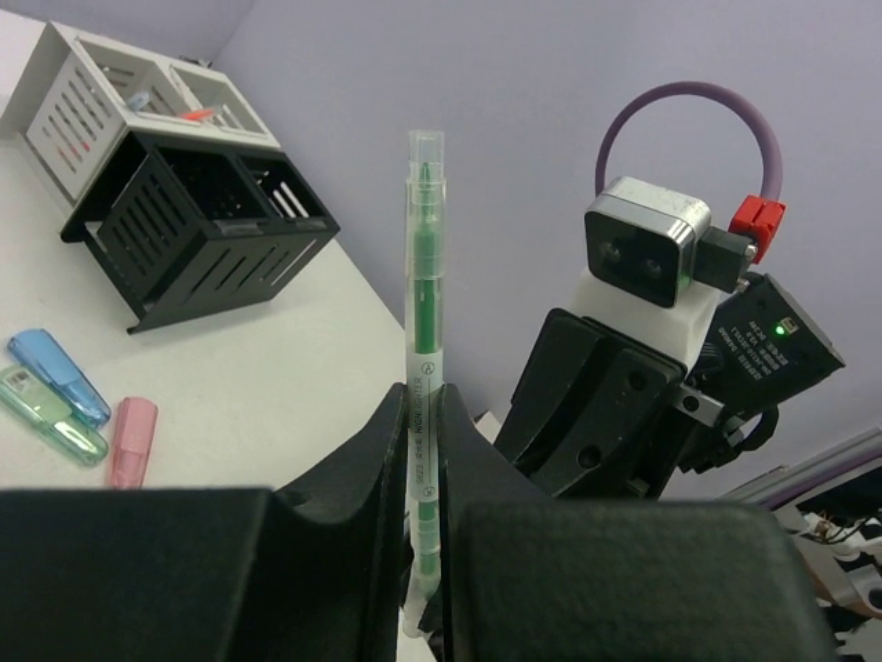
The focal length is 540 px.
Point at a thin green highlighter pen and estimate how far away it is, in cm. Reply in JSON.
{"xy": [425, 276], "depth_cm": 11.8}
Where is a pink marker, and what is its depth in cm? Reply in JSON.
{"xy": [131, 439], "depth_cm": 38.9}
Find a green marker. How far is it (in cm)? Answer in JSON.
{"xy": [51, 421], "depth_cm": 35.6}
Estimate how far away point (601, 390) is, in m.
0.20
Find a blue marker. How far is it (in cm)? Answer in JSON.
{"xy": [62, 374], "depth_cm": 37.8}
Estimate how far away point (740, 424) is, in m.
0.30
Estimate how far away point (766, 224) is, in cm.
19.6
